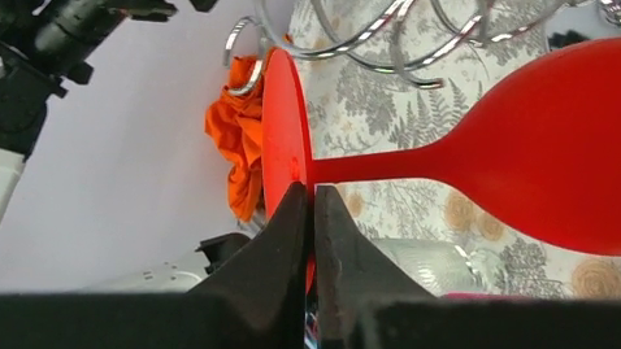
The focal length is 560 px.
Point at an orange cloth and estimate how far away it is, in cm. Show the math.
Location: (234, 112)
Opposite edges: (233, 212), (235, 58)
Apparent size = √((235 - 233)² + (212 - 58)²) = 154 px
True size ≈ 24.4 cm
Depth = focal length · true size / apparent size = 560 · 24.4 / 154 = 88.7 cm
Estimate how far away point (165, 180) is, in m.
0.914
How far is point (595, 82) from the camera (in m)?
0.176
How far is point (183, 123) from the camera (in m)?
0.909
